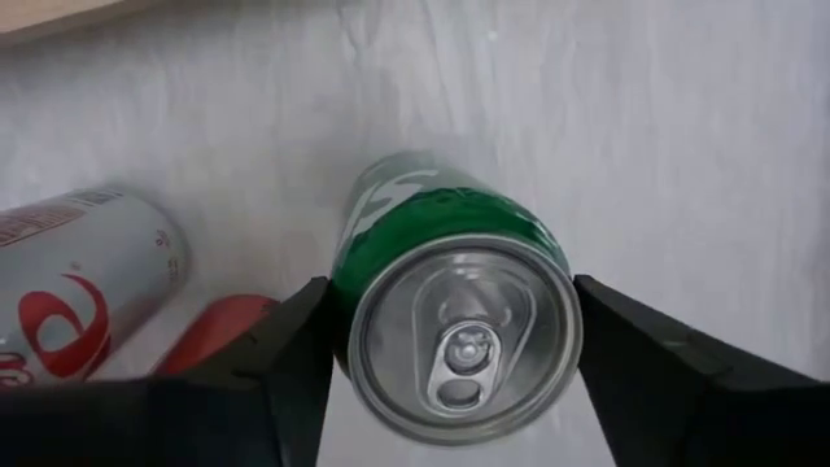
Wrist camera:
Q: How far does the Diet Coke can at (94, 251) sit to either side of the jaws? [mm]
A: 115 mm left.
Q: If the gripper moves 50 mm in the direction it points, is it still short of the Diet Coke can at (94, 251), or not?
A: no
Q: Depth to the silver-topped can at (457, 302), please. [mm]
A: Looks like 92 mm.
